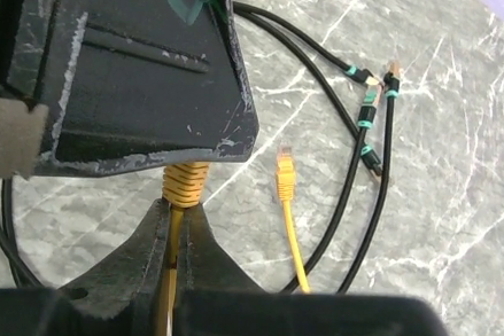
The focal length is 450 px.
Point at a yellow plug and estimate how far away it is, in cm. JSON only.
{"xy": [285, 176], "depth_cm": 36.8}
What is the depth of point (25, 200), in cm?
29.6
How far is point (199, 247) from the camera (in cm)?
10.2
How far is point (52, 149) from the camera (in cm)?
7.4
